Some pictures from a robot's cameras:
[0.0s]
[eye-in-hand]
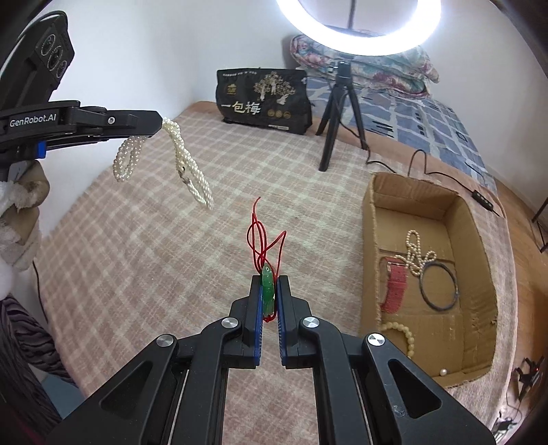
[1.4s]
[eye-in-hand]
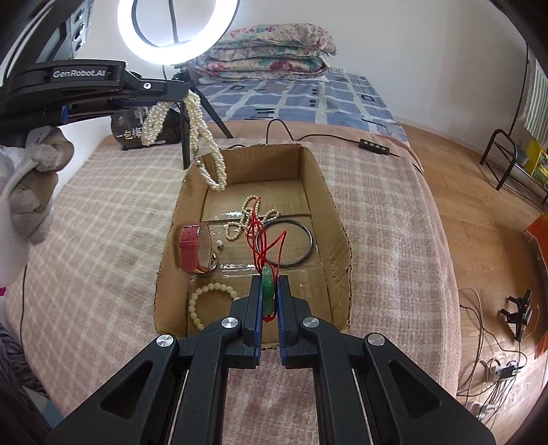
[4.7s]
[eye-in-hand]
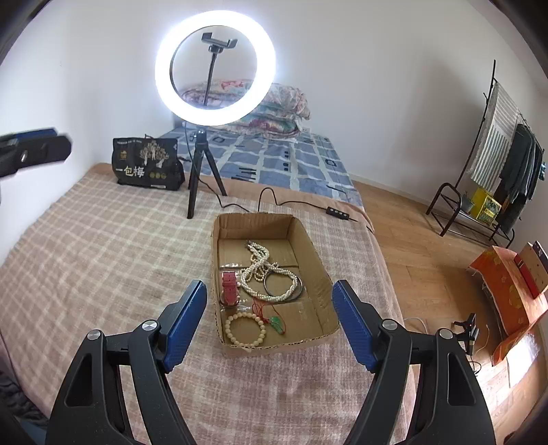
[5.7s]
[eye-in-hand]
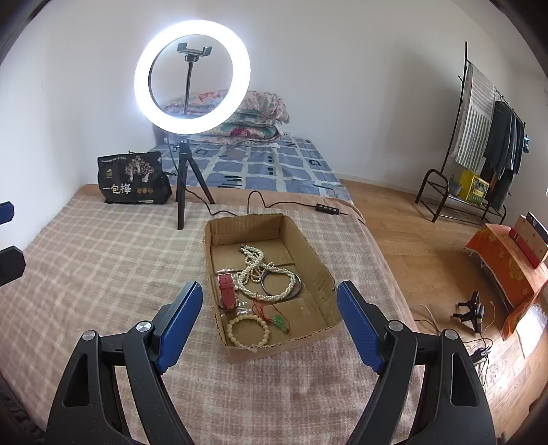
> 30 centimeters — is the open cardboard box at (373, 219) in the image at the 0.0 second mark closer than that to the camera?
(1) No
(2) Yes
2
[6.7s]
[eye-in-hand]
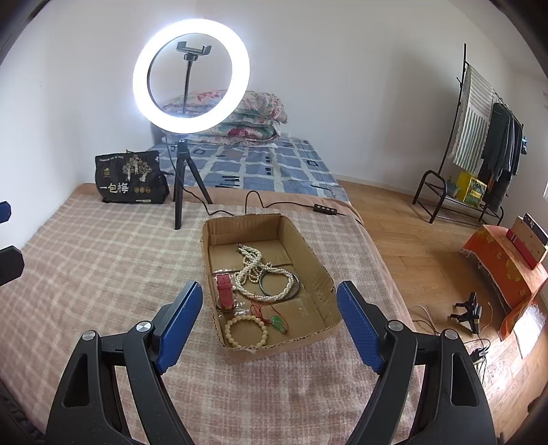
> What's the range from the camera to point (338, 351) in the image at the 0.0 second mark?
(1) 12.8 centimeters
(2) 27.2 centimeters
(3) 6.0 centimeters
3
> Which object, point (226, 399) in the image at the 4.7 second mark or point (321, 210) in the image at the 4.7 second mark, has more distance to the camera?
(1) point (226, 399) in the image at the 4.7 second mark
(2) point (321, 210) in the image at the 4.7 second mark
2
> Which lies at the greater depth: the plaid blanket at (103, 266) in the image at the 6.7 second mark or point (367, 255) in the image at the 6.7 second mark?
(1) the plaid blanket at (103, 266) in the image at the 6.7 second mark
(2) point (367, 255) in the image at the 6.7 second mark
2
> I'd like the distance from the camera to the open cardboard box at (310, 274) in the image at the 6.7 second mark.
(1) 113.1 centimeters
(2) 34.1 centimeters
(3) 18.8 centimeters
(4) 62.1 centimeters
2
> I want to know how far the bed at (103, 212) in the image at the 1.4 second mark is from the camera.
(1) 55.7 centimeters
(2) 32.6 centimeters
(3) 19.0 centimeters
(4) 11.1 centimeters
2
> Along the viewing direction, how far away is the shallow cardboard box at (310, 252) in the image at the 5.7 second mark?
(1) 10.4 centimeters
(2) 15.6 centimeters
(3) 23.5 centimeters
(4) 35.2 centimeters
4
